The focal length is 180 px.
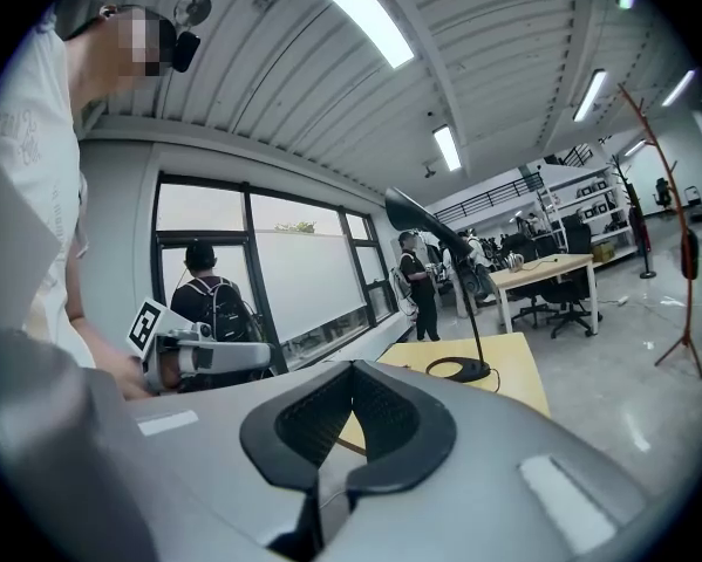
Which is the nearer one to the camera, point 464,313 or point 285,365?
point 285,365

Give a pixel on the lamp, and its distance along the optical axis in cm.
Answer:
(465, 369), 46.2 cm

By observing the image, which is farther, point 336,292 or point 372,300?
point 372,300

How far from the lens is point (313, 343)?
2.070 m

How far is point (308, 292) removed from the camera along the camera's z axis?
2.191 meters

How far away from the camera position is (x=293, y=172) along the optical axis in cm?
196.7

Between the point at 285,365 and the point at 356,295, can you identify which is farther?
the point at 356,295

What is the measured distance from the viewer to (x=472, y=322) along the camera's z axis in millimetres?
442

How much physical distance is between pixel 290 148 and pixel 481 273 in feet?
12.198

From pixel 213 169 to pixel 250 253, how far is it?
3.221 ft

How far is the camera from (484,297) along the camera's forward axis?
9.790 feet

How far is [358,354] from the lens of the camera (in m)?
2.066

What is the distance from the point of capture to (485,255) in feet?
9.239

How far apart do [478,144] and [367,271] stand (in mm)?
3078

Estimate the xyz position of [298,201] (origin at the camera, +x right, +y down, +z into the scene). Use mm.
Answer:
(-765, -1139, 2360)

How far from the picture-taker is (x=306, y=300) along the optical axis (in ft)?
7.016

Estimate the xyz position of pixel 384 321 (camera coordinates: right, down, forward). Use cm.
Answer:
(59.4, 71.1, 303.1)

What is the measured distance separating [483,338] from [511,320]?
2040 millimetres
